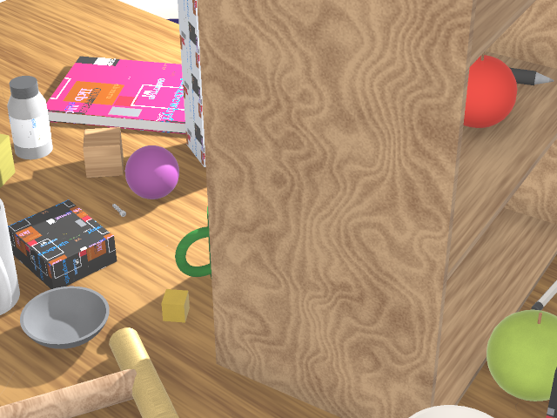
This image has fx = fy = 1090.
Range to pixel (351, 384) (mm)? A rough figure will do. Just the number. 868
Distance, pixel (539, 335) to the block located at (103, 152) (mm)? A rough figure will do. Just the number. 523
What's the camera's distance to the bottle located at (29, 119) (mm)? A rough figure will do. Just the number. 1191
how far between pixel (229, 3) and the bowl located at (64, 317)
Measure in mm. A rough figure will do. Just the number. 384
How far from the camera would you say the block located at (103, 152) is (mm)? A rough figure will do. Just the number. 1172
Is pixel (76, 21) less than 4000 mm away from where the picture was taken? Yes.
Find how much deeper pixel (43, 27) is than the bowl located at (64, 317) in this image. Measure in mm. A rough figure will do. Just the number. 503
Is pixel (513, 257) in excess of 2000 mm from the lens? No.
